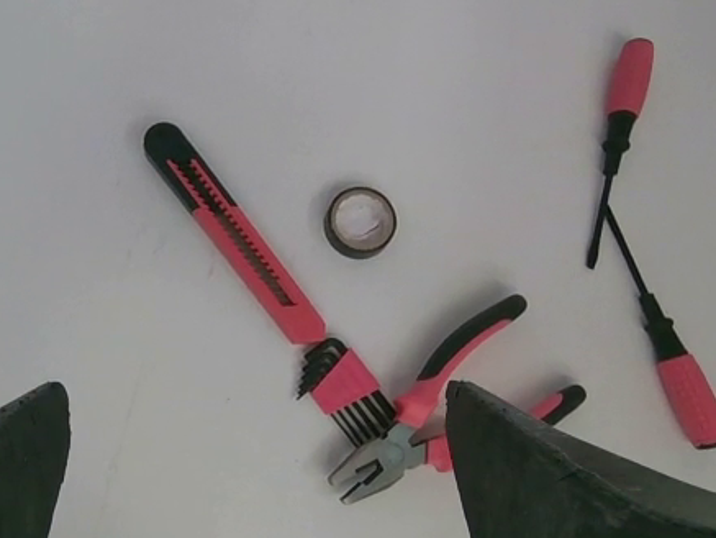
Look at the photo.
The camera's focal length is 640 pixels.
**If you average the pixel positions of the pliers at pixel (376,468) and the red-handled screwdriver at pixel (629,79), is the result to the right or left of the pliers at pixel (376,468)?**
Right.

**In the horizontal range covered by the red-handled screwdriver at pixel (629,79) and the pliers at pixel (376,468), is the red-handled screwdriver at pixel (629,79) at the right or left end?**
Right.

